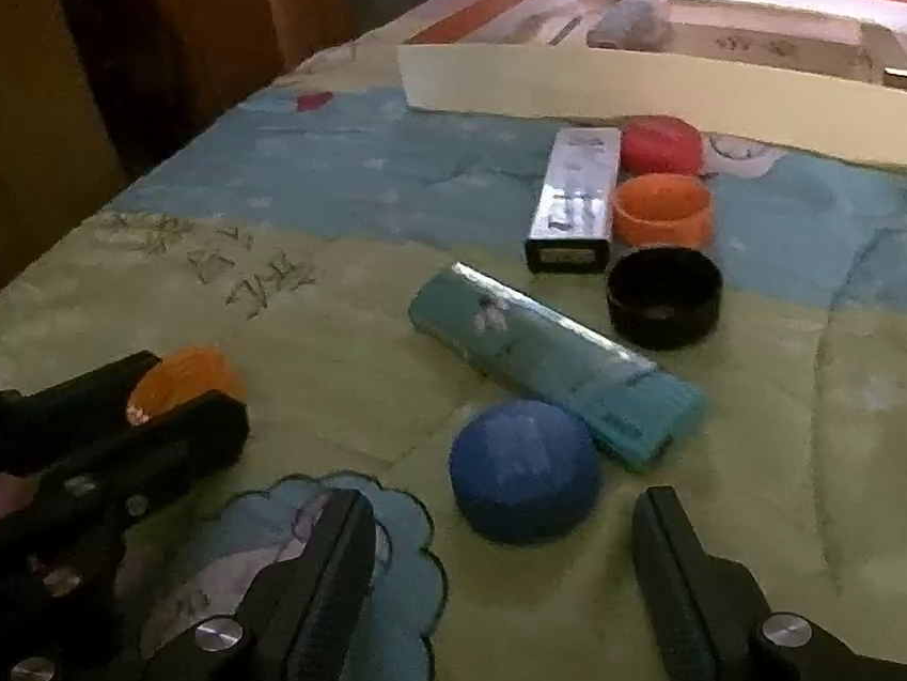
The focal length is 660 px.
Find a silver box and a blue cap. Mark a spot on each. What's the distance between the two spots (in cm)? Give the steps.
Silver box: pixel (573, 206), depth: about 19.9 cm
Blue cap: pixel (527, 473), depth: about 12.4 cm
Gap across the image: about 6.7 cm
Depth gap = 19.9 - 12.4 = 7.5 cm
Straight-line distance = sqrt(gap across the image^2 + depth gap^2) = sqrt(6.7^2 + 7.5^2) = 10.1 cm
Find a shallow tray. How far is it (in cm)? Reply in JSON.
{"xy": [733, 98], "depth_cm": 22.8}
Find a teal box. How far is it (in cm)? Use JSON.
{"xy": [551, 368], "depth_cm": 14.9}
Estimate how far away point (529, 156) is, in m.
0.249
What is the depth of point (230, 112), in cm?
33.9
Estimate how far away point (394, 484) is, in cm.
14.2
